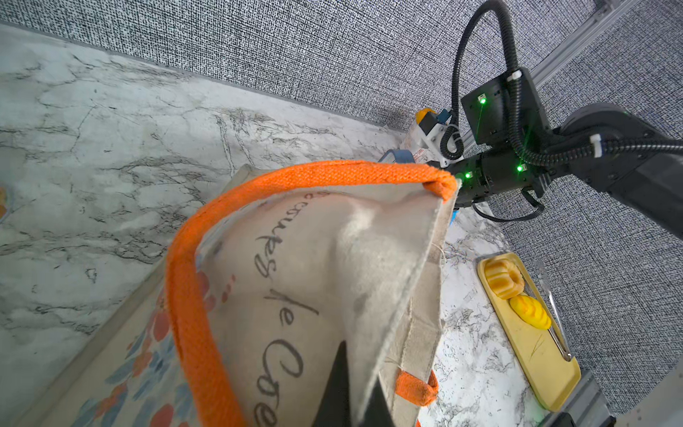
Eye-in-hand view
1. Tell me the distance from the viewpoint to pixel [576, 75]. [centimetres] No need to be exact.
64 centimetres
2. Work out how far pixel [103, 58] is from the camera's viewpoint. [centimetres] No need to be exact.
36 centimetres
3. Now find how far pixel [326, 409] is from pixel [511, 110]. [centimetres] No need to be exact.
31 centimetres
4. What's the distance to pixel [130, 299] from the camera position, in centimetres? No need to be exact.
25 centimetres
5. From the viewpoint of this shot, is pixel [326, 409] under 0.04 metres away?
no
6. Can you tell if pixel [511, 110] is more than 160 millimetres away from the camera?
yes
